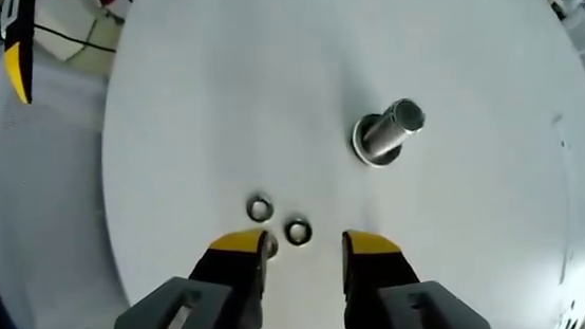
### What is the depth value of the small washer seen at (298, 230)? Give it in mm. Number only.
146

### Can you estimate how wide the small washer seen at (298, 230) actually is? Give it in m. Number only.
0.019

